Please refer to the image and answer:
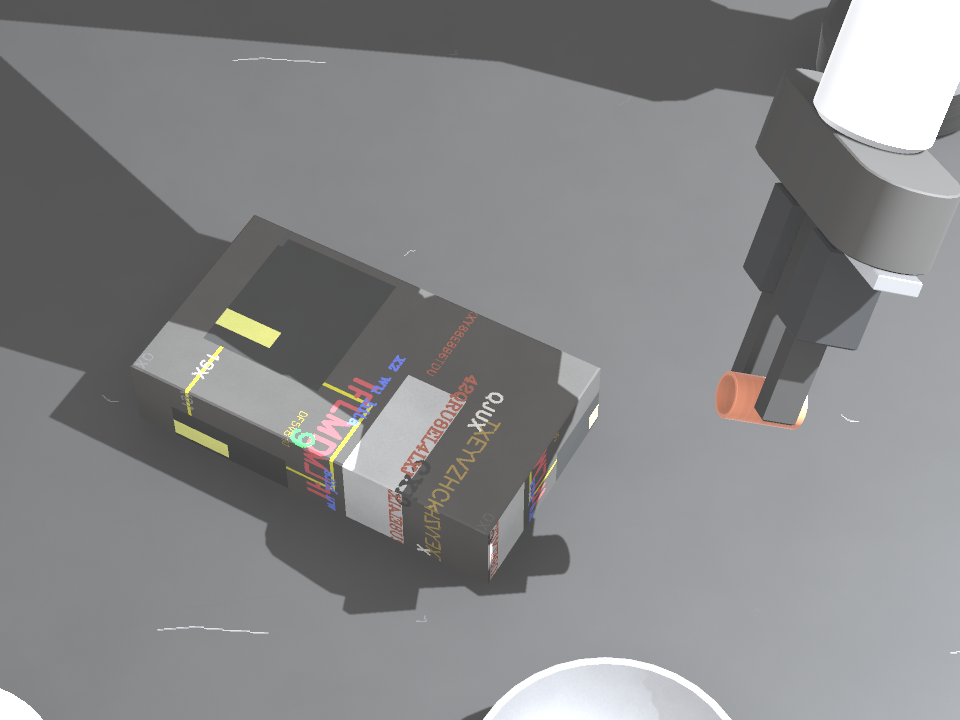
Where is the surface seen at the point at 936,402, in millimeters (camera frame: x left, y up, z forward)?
(-202, -19, 1081)

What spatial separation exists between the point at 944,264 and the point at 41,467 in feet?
1.381

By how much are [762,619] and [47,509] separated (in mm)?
308

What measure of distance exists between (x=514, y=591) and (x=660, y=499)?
7.8 centimetres

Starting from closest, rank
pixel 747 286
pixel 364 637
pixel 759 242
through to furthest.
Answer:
pixel 759 242 → pixel 364 637 → pixel 747 286

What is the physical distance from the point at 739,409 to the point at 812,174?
0.327 feet

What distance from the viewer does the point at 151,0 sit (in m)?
1.234

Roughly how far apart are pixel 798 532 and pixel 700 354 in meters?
0.102

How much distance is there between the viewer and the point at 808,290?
90.0 cm

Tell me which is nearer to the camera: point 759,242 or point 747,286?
point 759,242

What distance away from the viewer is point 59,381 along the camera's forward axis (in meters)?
1.089

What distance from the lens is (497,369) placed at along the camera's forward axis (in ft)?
3.426

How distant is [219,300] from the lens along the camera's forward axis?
1067 mm

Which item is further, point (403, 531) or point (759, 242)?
point (403, 531)

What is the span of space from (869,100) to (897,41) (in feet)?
0.078

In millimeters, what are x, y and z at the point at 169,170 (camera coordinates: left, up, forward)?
(148, 90, 1165)

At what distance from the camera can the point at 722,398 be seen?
952mm

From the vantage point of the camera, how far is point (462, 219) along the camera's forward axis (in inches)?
45.12

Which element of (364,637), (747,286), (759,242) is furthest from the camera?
(747,286)

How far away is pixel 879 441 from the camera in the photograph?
1068mm

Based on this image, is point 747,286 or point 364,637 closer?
point 364,637

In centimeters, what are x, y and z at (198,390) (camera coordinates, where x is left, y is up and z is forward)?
(12.0, -1.3, 103.8)

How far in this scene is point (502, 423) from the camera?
1.027 metres
